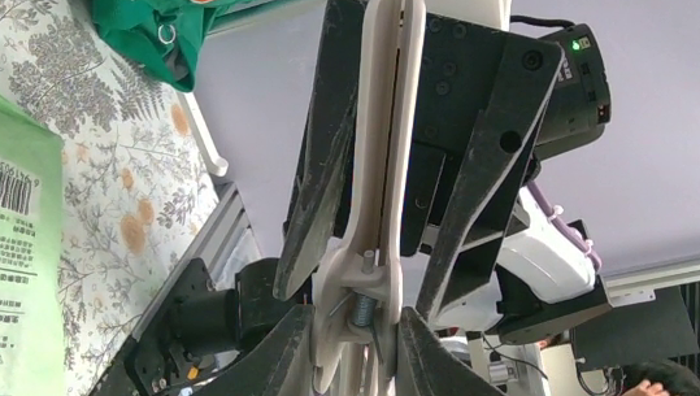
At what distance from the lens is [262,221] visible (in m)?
0.880

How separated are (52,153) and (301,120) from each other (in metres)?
0.440

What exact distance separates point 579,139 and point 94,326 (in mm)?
388

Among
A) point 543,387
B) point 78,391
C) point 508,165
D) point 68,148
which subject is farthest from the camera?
point 543,387

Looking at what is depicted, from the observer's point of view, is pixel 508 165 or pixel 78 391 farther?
pixel 78 391

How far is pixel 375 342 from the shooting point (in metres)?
0.143

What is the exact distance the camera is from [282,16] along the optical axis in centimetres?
72.5

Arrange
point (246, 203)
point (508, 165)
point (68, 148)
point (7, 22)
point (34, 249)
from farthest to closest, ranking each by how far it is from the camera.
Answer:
point (246, 203) → point (68, 148) → point (7, 22) → point (34, 249) → point (508, 165)

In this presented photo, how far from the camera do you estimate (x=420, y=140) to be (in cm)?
23.2

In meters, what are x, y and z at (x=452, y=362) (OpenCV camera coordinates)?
(0.018, 0.030, 0.098)

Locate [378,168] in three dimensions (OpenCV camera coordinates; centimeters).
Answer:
(0.7, -0.7, 13.9)

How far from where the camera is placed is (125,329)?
488 mm

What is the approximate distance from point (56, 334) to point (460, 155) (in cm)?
29.9

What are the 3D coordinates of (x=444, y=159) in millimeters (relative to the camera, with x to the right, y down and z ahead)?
(39, -16, 231)

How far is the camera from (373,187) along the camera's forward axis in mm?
139

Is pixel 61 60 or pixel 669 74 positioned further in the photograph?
pixel 669 74

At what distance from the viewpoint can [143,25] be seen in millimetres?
618

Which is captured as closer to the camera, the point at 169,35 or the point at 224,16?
the point at 169,35

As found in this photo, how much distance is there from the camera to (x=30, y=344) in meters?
0.347

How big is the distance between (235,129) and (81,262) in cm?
40.2

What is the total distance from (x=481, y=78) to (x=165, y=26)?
1.650 feet

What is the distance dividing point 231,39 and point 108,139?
28.7cm

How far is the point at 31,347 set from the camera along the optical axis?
1.139 feet
